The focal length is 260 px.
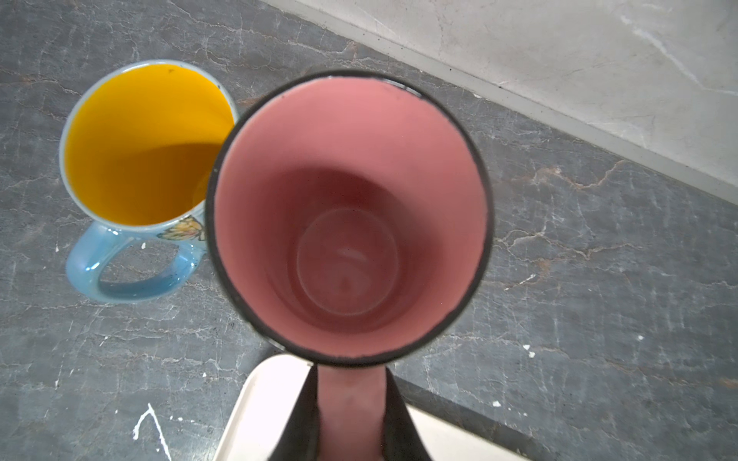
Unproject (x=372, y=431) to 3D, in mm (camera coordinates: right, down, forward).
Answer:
(5, 54, 74)

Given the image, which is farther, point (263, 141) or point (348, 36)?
point (348, 36)

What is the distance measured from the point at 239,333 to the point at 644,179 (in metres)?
0.42

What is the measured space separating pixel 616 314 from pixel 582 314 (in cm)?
3.4

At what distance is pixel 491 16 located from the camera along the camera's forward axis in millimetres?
237

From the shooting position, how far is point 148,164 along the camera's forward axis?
0.17 m

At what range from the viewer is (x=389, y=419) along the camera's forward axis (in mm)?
69

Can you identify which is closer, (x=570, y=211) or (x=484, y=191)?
(x=484, y=191)

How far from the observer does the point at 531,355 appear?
0.23 meters

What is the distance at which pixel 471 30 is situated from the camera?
256mm

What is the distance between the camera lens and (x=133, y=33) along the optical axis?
10.44 inches

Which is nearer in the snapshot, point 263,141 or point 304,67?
point 263,141

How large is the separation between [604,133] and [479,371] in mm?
272

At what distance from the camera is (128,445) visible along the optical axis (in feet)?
0.66

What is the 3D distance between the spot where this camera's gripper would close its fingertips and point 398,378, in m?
0.15

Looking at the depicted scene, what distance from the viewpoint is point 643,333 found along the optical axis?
241 mm

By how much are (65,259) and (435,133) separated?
314mm

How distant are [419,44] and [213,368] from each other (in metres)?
0.36

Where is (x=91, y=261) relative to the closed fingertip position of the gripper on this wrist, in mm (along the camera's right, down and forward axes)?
(-132, -36, 34)

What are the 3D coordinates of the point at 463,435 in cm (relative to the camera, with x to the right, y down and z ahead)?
(8.9, 15.7, 21.3)

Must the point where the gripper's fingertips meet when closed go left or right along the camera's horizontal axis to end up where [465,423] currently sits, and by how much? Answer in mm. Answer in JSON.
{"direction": "right", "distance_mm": 93}

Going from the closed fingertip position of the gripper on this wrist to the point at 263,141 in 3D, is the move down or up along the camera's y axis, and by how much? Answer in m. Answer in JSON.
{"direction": "up", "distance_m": 0.079}

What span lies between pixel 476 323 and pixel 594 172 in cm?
19.5

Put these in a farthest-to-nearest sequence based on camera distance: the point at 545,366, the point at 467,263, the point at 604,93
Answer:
the point at 604,93 > the point at 545,366 > the point at 467,263

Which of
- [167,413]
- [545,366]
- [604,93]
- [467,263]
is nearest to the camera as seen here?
[467,263]

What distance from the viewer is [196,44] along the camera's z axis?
10.48 inches

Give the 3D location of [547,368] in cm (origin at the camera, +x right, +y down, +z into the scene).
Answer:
(17.2, 11.4, 23.0)
